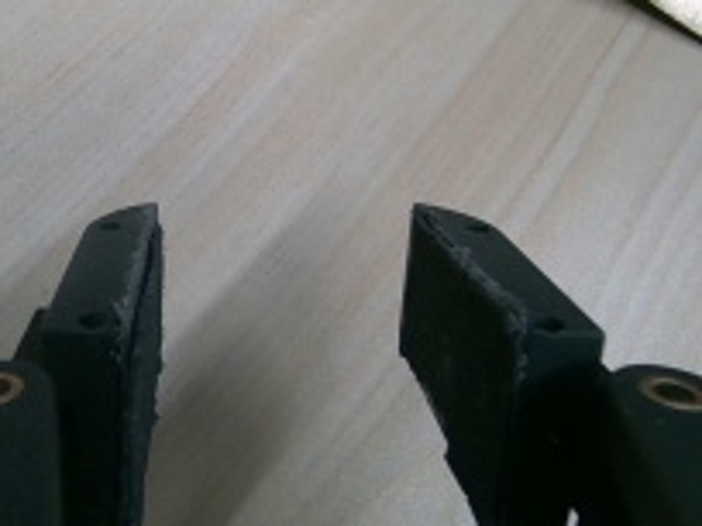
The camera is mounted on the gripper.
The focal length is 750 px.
How far is the point at 18,311 away from the point at 256,42 in cm? Digits only. 7.2
Distance of the point at 8,187 relative to the point at 356,142 in cm? Digits only. 6.8
How far away from the viewer does the point at 473,36 sit in cm? Digits only. 17.0
Compared to the point at 8,187, how much farther from the lens is the point at 256,42 in cm? Digits only. 2.6
I'm trying to figure out if the point at 431,338 or the point at 356,142 is closer to the camera. Which? point at 431,338
Estimate depth: the point at 597,507. Use cm. Digits only. 7.4
In the actual world, the point at 473,36 is how far from the point at 431,338 in cm? Digits only. 9.6
Guess how far the point at 18,311 is from the lens. Use cm. Digits only. 12.1
